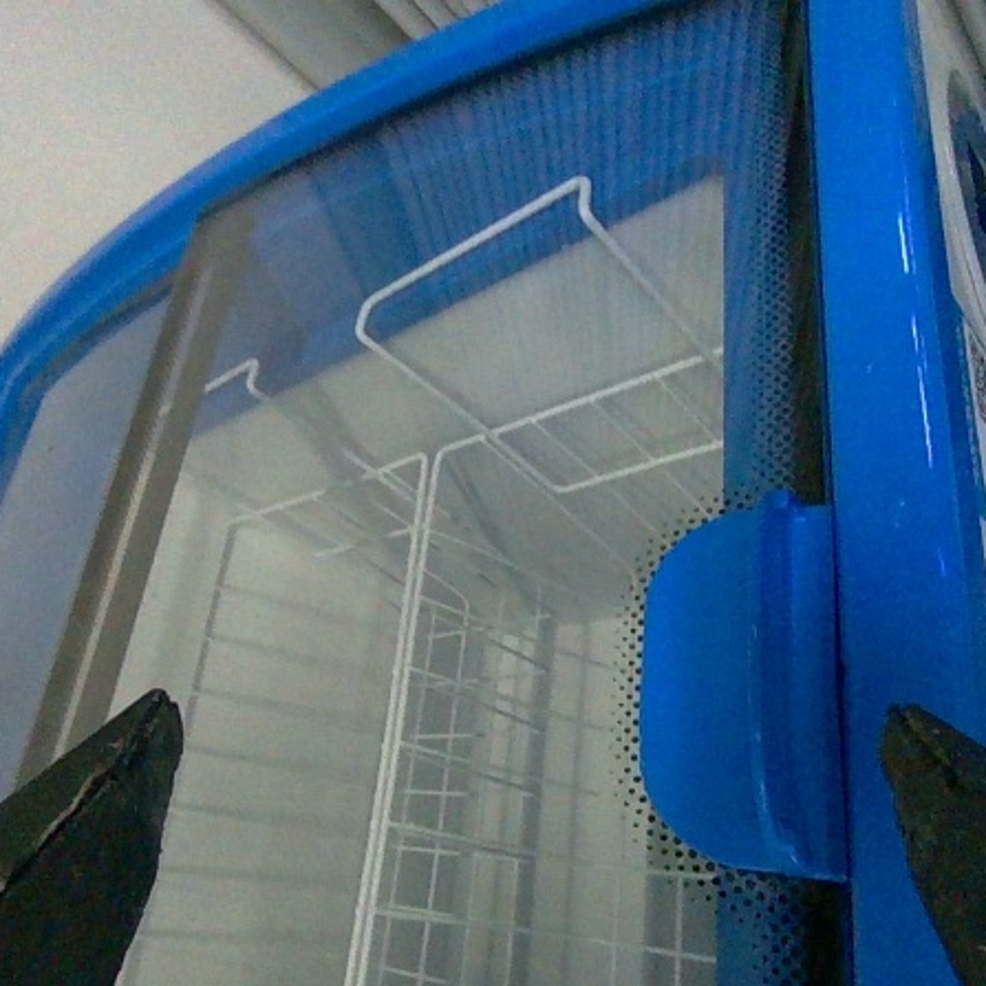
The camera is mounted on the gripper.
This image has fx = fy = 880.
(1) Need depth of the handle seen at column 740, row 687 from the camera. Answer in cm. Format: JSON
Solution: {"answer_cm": 17.6}
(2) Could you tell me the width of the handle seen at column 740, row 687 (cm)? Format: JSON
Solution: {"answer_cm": 4.0}
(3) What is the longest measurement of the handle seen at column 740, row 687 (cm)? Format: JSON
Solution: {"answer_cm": 7.7}
